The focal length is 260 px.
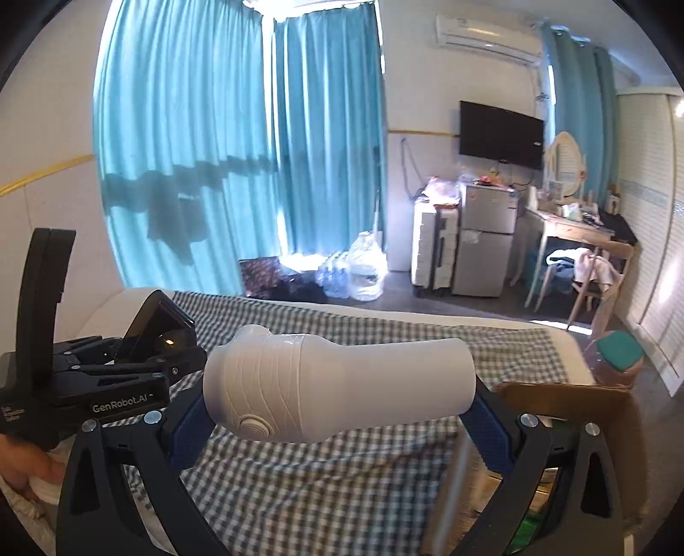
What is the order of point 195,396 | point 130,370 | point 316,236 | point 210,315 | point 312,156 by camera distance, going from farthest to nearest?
point 316,236, point 312,156, point 210,315, point 130,370, point 195,396

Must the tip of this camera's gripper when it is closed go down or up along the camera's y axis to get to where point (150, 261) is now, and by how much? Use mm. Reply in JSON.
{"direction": "up", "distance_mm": 152}

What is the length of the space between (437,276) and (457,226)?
15.19 inches

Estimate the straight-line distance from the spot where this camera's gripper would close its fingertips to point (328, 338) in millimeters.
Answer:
456

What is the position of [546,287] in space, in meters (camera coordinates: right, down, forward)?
(1.480, 0.003, 1.486)

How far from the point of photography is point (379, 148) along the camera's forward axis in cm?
186.0

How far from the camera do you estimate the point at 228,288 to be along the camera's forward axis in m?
1.572

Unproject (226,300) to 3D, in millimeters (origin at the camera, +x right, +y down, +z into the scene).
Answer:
(-318, 36, 683)

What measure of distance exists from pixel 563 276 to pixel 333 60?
2.308 meters

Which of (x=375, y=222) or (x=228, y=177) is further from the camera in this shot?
(x=375, y=222)

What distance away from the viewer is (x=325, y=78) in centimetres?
165.9

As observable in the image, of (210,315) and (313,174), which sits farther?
(313,174)

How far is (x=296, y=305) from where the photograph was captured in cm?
65.8

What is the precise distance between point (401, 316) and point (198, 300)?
56.8 cm

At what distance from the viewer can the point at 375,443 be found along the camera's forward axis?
1.197 feet

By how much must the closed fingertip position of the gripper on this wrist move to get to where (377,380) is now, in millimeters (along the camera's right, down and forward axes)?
(11, -5, -43)

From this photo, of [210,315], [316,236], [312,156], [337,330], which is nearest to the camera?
[337,330]

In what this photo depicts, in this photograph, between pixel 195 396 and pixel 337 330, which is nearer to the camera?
pixel 195 396

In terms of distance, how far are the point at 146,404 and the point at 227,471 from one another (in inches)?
12.92

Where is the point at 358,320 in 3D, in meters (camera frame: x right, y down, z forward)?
(0.036, 0.075, 0.586)

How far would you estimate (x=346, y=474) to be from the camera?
31.1 centimetres

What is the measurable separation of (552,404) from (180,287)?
1.437 meters

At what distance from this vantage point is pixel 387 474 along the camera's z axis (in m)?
0.313

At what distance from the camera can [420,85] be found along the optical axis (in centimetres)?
149.6

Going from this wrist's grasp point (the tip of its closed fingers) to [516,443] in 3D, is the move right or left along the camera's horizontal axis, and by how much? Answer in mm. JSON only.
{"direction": "right", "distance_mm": 52}

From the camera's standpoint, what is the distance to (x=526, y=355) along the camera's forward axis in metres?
0.462

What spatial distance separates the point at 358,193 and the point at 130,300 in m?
1.826
